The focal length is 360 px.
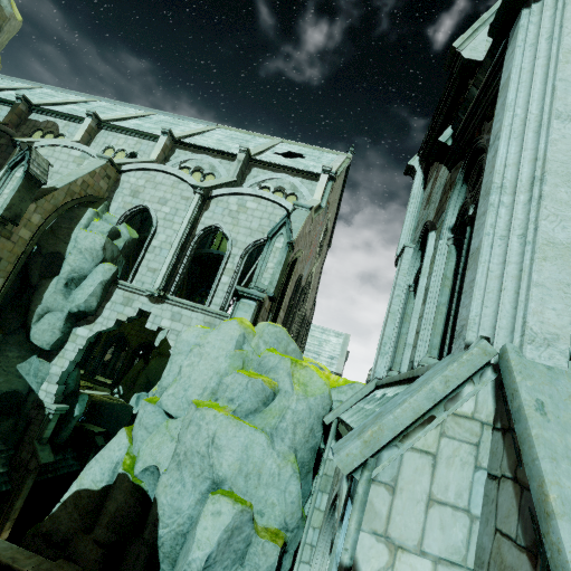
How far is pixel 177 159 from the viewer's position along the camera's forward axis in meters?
25.6

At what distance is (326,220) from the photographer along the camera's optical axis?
88.3 ft

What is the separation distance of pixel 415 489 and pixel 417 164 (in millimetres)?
12542

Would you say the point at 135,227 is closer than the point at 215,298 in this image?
No

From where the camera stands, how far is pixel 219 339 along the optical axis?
479 inches

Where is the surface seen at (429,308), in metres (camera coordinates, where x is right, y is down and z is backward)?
(2.73, 0.43, -6.64)

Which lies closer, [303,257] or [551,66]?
[551,66]

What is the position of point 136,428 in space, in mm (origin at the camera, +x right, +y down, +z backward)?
(-4685, 4514, -11625)

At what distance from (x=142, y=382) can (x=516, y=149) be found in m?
31.5

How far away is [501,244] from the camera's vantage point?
376 centimetres

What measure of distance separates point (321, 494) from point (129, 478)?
18.4 feet

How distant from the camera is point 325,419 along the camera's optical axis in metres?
9.62

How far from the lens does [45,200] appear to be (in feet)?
56.9

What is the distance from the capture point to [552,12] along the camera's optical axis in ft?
14.8

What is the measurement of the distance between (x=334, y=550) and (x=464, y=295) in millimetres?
2982

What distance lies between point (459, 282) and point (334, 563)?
434cm

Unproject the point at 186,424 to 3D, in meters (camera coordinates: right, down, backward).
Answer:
(-2.75, 3.85, -10.18)

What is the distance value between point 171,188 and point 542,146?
1992 centimetres

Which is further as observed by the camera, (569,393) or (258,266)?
(258,266)

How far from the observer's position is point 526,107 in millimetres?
4185

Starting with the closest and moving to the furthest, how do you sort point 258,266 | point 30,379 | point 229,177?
point 258,266 → point 30,379 → point 229,177

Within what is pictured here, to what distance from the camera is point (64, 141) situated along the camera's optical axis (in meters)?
22.4

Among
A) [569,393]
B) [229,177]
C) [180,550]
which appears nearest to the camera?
[569,393]
